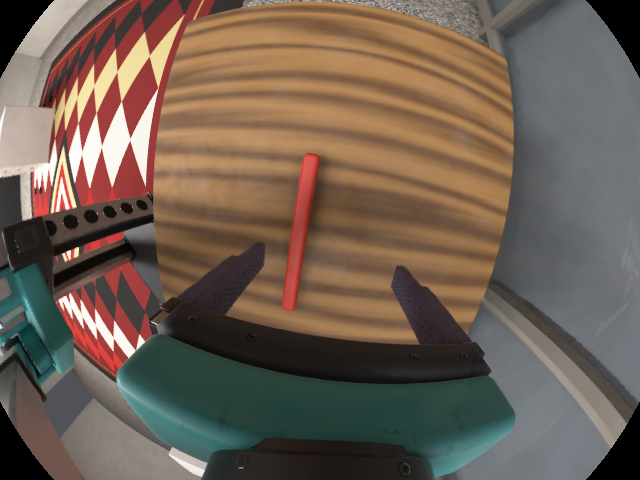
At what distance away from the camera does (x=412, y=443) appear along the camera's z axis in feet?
0.106

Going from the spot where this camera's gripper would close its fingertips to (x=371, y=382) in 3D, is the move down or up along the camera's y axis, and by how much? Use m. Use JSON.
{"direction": "down", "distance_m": 0.019}

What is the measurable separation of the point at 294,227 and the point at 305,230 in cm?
1.7

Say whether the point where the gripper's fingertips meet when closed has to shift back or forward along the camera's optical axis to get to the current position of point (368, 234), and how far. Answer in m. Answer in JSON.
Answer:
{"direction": "forward", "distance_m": 0.123}

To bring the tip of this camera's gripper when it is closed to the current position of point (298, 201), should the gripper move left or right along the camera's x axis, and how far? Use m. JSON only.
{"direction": "left", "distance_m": 0.040}

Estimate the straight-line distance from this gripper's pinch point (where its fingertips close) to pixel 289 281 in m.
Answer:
0.148

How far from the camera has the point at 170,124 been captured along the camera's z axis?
0.962 feet

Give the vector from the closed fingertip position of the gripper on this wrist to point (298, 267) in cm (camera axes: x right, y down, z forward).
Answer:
(-4.3, 1.7, 12.4)

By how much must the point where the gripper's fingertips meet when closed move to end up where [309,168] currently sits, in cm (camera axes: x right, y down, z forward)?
(-2.4, -12.6, 8.5)

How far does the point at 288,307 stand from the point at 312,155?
0.244 meters

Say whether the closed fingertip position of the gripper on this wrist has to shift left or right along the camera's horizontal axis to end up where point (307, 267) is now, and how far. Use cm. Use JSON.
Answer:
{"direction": "left", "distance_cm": 3.0}

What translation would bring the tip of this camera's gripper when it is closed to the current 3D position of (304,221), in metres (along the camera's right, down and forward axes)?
(-0.032, -0.052, 0.105)

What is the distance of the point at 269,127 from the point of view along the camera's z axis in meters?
0.294

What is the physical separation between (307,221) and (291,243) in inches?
1.63

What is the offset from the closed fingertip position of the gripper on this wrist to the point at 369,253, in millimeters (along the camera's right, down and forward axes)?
(69, -4, 131)

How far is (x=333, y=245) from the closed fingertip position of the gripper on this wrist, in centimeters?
13.2

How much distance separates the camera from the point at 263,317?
379 millimetres

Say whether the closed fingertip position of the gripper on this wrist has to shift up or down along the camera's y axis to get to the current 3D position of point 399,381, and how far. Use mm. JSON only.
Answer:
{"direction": "down", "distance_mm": 20}

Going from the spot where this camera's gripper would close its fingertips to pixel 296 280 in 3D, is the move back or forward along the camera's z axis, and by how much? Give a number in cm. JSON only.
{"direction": "forward", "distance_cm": 13.0}

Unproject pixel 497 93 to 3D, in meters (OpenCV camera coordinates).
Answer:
(0.342, -0.282, 0.245)
